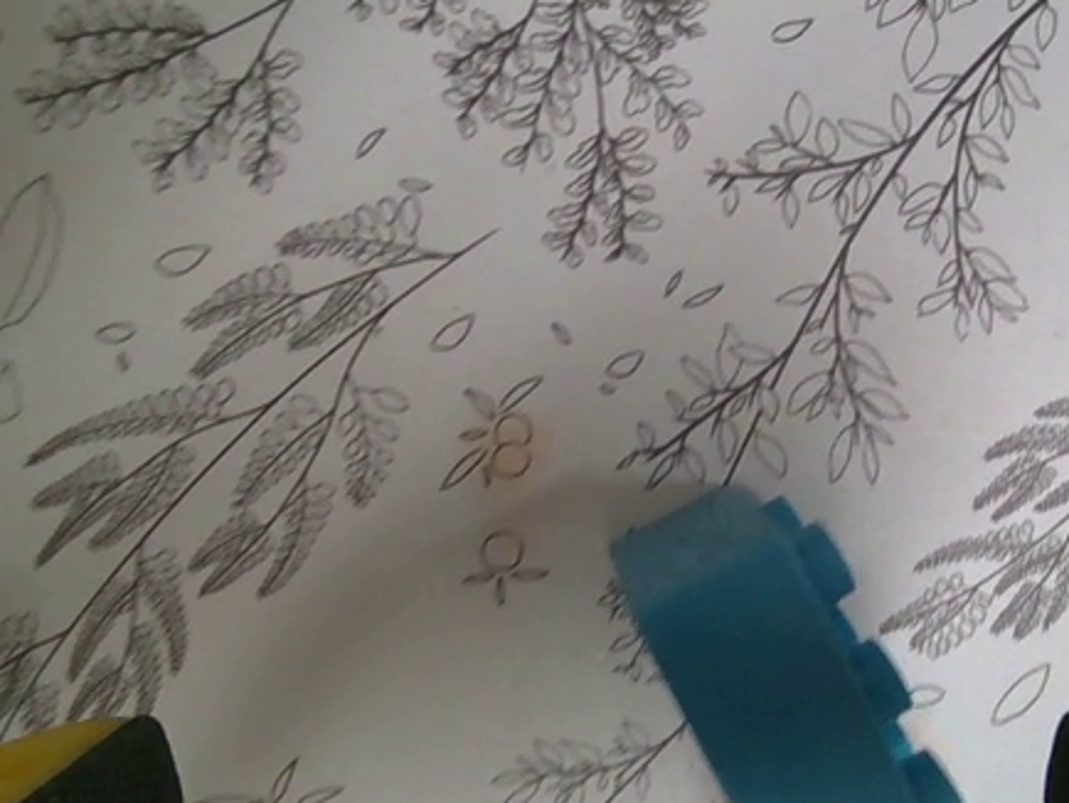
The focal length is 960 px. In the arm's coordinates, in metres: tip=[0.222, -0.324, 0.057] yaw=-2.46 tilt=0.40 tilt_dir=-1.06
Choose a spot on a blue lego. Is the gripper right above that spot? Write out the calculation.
Blue lego: pixel (735, 589)
Going straight down, the gripper lands at: (586, 637)
Error right in the picture ~ 0.015 m
Error up in the picture ~ 0.014 m
Picture right, in the arm's axes = (cos(yaw), sin(yaw)) = (cos(-2.46), sin(-2.46)) = (-0.777, -0.630)
Picture up, in the arm's axes = (-sin(yaw), cos(yaw)) = (0.630, -0.777)
Move = error right * picture right + error up * picture up = 0.015 * (-0.777, -0.630) + 0.014 * (0.630, -0.777) = (-0.003, -0.020) m
Goal = tip + move = (0.222, -0.324) + (-0.003, -0.020) = (0.219, -0.344) m
Length of the move = sqrt((-0.003)**2 + (-0.020)**2) = 0.02022 m
Lined up (within 0.02 m)? 0.02022 >= 0.02, so no
